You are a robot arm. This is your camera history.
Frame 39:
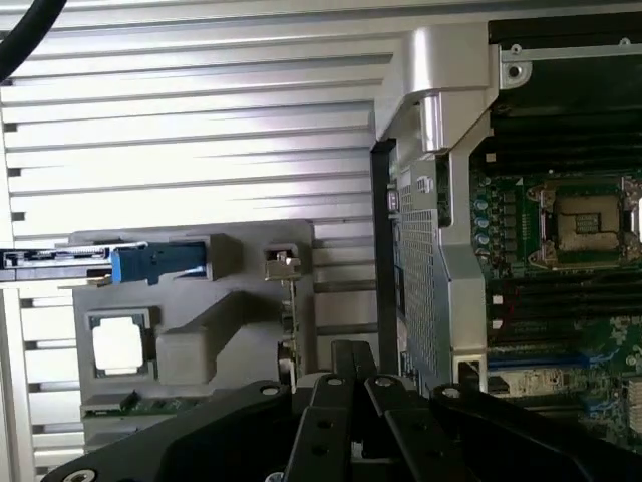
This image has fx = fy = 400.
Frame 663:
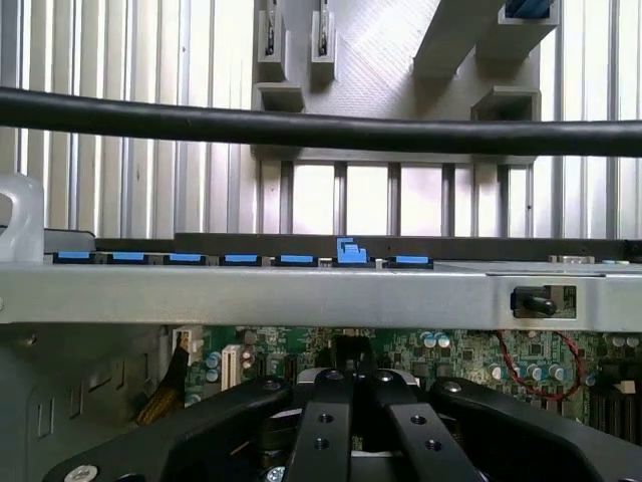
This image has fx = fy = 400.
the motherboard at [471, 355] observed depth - 10.4 inches.
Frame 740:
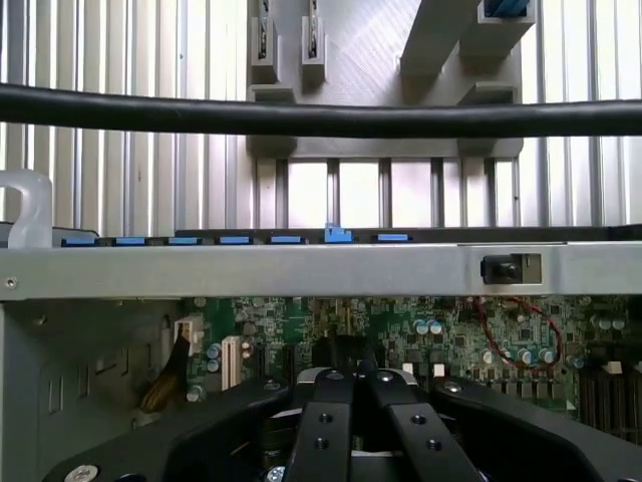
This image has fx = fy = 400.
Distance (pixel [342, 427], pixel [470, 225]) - 9.6 inches.
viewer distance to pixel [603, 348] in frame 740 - 10.5 inches.
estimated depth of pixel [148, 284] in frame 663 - 4.6 inches.
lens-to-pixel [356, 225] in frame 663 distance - 11.3 inches.
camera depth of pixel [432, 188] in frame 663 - 11.4 inches.
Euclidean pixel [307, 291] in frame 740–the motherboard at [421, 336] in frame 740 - 6.8 inches.
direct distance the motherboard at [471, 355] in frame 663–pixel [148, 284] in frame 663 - 8.7 inches.
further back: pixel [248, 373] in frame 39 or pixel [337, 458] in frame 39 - Pixel [248, 373] in frame 39.
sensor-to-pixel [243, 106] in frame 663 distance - 11.3 inches.
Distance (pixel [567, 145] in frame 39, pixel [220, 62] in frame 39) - 12.0 inches.
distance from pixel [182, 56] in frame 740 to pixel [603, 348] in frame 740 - 14.7 inches.
